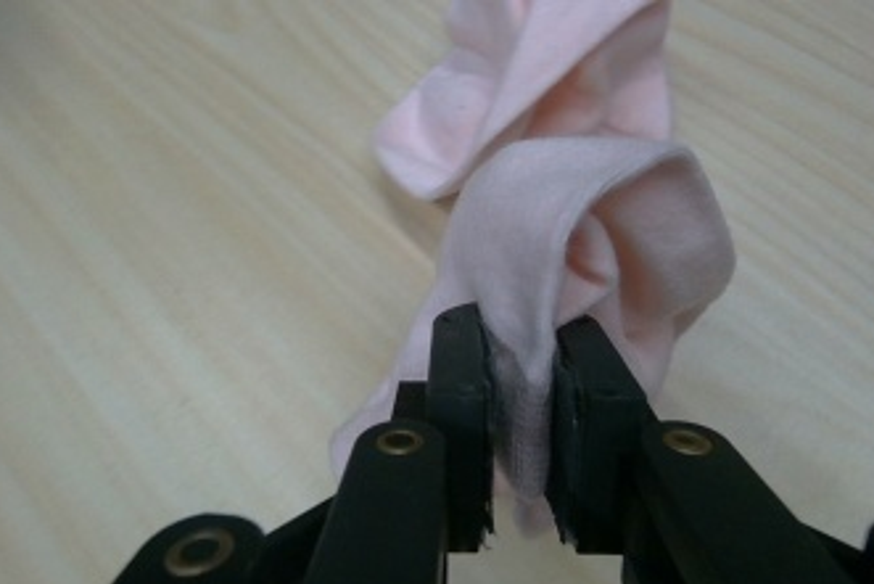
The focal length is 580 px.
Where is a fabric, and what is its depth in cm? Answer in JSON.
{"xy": [550, 72], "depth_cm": 15.3}
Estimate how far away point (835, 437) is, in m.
0.164
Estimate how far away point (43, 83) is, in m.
0.239
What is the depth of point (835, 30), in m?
0.197
